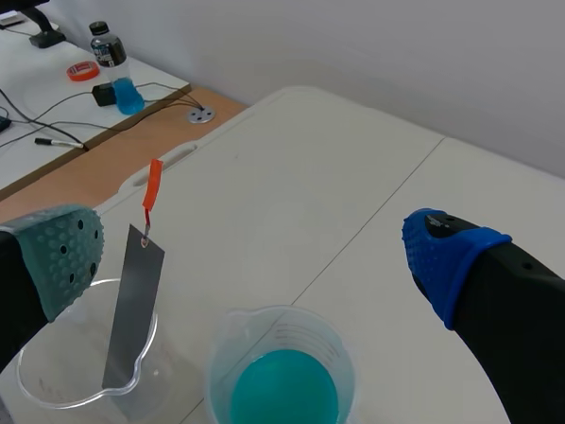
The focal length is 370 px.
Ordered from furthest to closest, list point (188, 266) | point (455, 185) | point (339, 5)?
point (339, 5) > point (455, 185) > point (188, 266)

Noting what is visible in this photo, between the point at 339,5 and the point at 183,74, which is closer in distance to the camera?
the point at 339,5

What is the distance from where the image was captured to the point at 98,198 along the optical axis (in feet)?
2.579

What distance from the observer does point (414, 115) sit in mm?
667

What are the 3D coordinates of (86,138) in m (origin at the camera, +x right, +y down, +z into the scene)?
(-0.488, -0.182, 0.918)

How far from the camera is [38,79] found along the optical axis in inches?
45.03

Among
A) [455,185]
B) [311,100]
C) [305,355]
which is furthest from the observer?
[311,100]

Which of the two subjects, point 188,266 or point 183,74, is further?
point 183,74

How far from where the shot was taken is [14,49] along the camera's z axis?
1.312 meters

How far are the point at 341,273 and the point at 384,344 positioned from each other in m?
0.080

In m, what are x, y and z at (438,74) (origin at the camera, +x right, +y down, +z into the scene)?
(0.253, -0.222, 0.589)

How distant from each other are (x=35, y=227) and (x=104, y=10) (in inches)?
53.30

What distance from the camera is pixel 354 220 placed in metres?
0.416

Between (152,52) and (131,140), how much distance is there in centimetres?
37.9

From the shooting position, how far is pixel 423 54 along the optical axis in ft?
1.926

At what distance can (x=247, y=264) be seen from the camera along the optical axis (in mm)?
388

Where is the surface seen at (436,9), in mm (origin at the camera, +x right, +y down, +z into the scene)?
(226, -298, 536)

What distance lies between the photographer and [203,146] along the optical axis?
51.7cm

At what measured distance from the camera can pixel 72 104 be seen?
1.032 metres

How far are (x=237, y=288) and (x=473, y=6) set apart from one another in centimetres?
49.3

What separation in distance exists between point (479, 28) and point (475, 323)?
563 millimetres

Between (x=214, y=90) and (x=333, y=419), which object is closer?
(x=333, y=419)

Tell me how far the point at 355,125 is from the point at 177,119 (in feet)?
1.919
